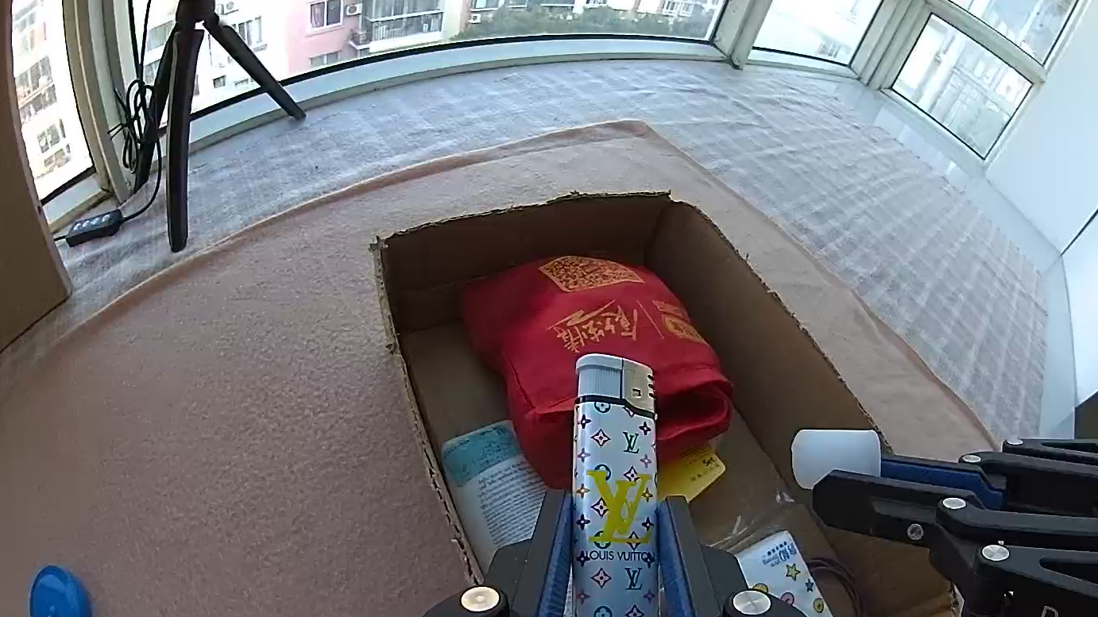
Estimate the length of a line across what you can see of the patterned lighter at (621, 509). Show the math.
Real size ≈ 2.0 cm
Endpoints: (574, 509), (654, 509)
Size in pixels = 654 - 574 = 80 px
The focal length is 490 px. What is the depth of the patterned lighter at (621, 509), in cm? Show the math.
Distance = focal length × real size / size in pixels = 490 × 2.0 / 80 = 12.2 cm
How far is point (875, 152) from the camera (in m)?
0.664
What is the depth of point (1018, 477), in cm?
11.7
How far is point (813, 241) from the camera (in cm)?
40.8
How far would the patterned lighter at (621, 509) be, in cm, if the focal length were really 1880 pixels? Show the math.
Distance = focal length × real size / size in pixels = 1880 × 2.0 / 80 = 47.0 cm
